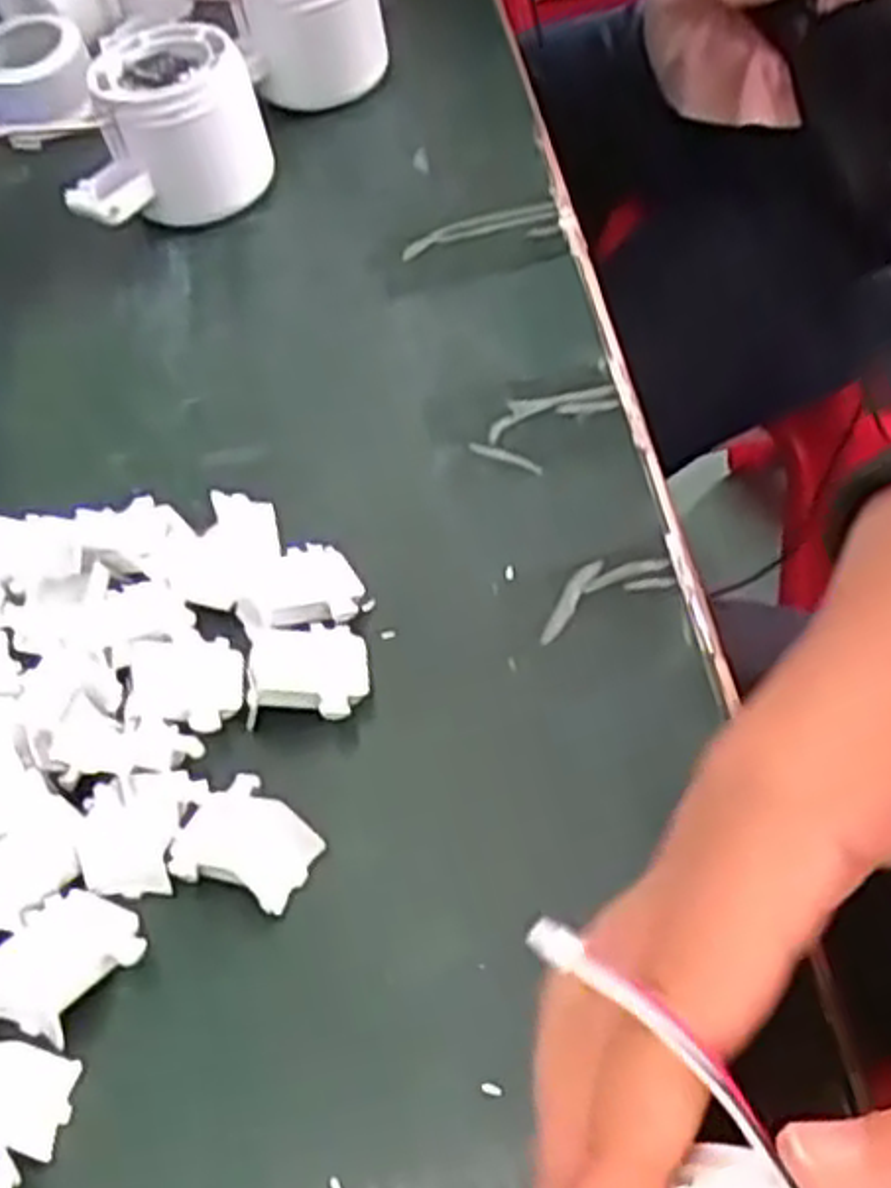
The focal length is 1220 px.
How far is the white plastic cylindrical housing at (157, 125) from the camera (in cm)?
46.0
